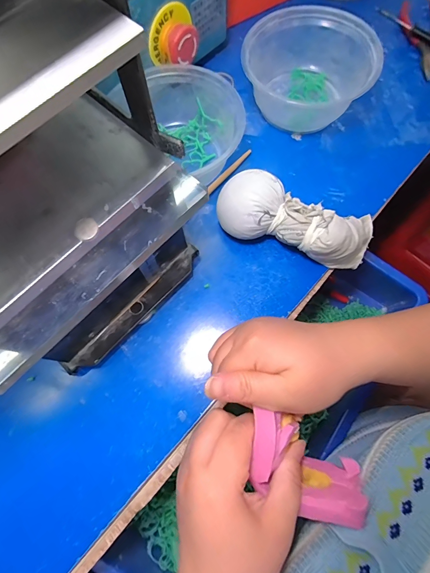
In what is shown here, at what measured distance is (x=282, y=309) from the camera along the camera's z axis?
29.5 centimetres

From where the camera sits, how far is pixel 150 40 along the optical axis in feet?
1.00

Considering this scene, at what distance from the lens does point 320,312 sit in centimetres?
42.7

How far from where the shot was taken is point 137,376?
0.916 feet

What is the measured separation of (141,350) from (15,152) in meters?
0.18

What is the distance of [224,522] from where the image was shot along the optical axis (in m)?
0.18

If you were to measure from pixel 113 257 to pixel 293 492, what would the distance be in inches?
7.25

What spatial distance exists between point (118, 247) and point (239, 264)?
0.575 ft

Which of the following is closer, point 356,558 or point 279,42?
point 356,558

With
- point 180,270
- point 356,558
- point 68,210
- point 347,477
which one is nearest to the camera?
point 68,210

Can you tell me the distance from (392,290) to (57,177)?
0.38 m

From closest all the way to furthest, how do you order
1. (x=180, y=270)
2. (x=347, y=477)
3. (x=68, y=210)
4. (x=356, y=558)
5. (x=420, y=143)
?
(x=68, y=210), (x=356, y=558), (x=347, y=477), (x=180, y=270), (x=420, y=143)

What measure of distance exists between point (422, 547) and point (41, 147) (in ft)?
1.03

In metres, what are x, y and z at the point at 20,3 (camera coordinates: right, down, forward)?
(-0.052, -0.075, 0.084)

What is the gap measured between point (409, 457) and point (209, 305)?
0.624 feet

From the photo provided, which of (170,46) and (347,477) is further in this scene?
(170,46)

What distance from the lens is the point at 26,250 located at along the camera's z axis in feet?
0.50

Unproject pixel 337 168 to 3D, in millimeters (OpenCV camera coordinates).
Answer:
(133, -129, 340)

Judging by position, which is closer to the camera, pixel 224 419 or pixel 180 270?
pixel 224 419

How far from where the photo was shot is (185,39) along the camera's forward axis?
12.19 inches

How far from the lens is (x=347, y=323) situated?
236mm

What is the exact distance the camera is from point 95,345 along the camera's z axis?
27.2cm

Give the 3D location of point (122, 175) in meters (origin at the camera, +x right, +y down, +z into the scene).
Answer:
(-0.050, -0.060, 0.168)
